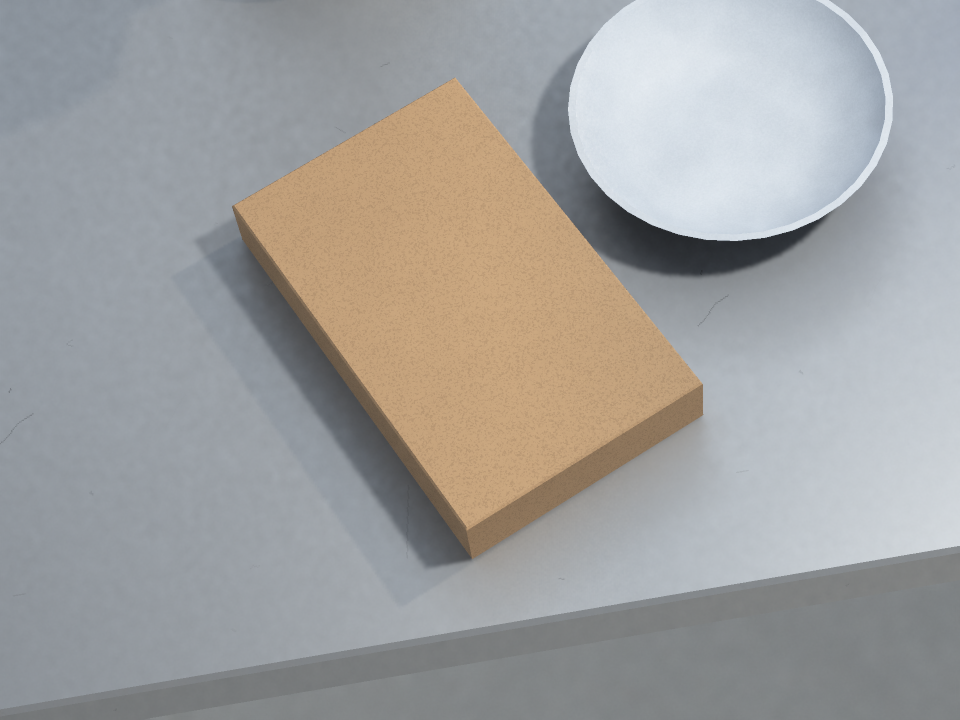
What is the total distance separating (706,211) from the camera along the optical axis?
101.7 centimetres

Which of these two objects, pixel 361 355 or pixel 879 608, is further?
pixel 879 608

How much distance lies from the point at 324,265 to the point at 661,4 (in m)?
0.184

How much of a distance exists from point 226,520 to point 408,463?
2.93 inches

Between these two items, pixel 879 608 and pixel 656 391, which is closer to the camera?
pixel 656 391

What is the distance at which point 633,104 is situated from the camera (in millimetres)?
1044

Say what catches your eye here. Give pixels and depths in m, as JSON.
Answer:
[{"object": "box", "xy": [468, 315], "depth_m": 0.978}]

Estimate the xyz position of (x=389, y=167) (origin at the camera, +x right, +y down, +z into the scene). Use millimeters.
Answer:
(-37, -78, 1015)

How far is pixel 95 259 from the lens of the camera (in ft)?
3.403

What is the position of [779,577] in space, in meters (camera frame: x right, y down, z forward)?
(0.112, 0.082, 0.943)

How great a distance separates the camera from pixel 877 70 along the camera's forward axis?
1019 millimetres

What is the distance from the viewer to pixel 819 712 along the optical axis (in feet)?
5.678

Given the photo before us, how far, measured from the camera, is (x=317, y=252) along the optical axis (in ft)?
3.273

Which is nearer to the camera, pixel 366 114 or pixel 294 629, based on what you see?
pixel 294 629

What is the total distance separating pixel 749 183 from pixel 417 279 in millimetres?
145

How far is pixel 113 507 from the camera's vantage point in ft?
3.217

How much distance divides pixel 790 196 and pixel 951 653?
80.1 cm

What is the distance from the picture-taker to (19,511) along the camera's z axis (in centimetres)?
98.3
